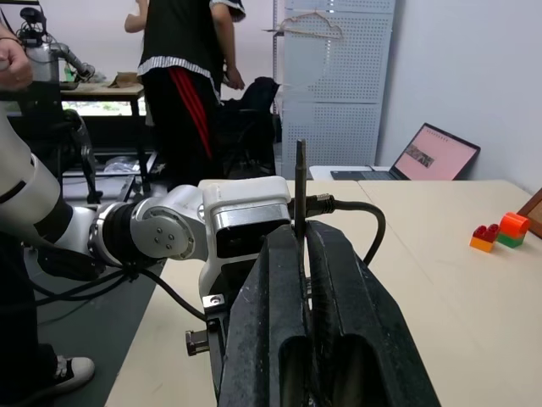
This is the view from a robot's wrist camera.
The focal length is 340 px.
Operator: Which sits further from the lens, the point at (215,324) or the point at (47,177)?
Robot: The point at (47,177).
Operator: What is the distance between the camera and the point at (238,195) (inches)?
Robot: About 7.2 in.
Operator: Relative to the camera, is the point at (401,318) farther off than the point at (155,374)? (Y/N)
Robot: N.
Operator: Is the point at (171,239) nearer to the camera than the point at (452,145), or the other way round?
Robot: The point at (171,239).
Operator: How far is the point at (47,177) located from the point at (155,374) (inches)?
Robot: About 8.9 in.
